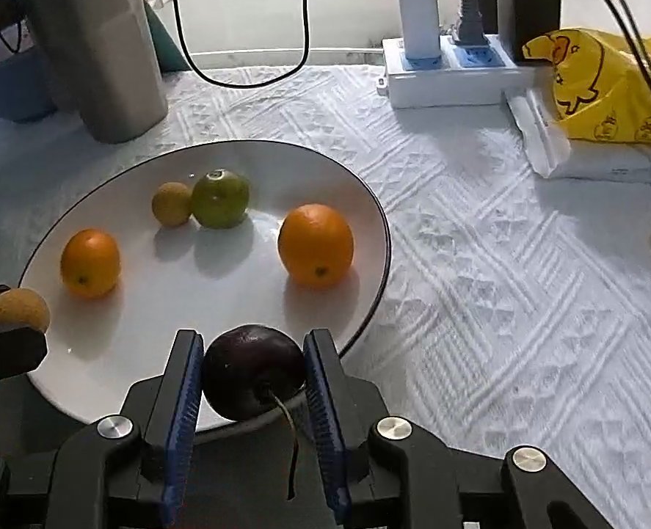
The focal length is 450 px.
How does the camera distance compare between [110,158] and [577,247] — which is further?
[110,158]

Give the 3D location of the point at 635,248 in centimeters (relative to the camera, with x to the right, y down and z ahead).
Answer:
(16.5, -0.4, 19.8)

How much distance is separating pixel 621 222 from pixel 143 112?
1.112 feet

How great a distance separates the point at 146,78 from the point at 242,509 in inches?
11.87

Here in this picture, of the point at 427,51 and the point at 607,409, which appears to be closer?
the point at 607,409

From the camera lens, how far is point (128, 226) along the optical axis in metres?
0.238

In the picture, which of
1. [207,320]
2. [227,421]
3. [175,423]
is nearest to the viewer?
[175,423]

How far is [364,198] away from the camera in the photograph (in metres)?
0.207

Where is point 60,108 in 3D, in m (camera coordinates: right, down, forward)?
(-0.265, -0.156, 0.381)

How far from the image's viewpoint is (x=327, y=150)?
0.284 meters

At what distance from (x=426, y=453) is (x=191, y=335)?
0.222 feet

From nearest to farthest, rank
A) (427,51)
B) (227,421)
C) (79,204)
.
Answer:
(227,421) → (79,204) → (427,51)

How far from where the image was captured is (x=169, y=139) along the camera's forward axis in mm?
318

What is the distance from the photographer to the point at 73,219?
222mm

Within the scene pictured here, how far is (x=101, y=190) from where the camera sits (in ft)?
0.772

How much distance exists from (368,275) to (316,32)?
182.0cm

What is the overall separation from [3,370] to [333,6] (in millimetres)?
1858

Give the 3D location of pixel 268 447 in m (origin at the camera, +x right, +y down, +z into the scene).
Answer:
(-0.019, 0.070, 0.162)

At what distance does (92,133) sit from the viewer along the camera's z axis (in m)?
0.327

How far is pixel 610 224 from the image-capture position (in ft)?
0.691

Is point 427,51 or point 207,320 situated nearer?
point 207,320

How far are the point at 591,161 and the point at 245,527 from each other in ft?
0.804

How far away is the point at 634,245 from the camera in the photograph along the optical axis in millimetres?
199
